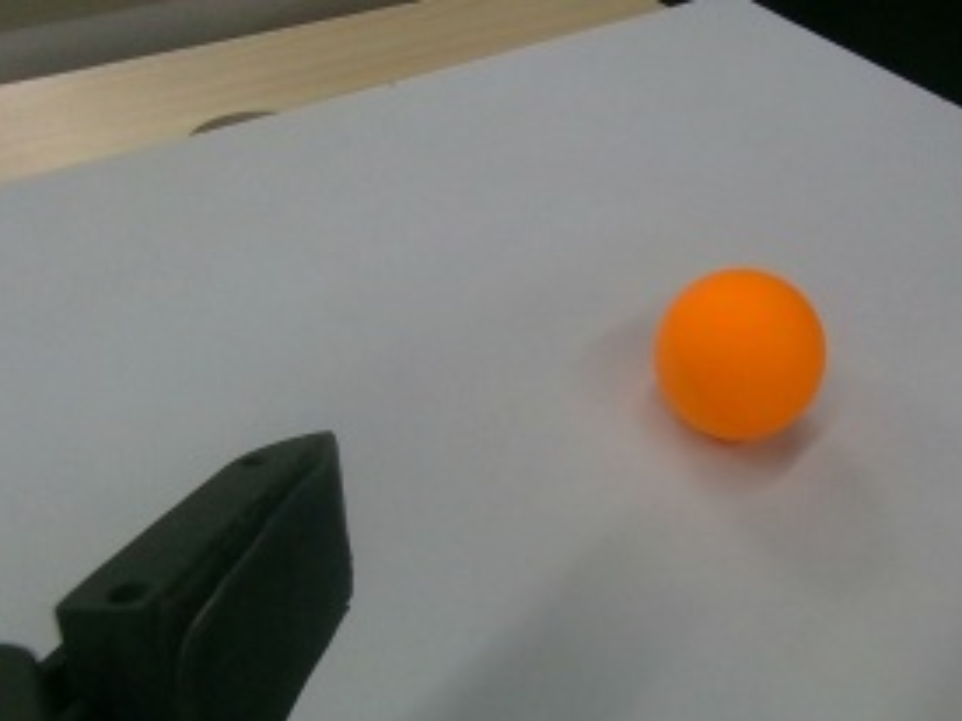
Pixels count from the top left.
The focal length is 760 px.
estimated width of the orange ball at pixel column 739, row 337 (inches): 1.5
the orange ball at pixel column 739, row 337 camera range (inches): 6.5
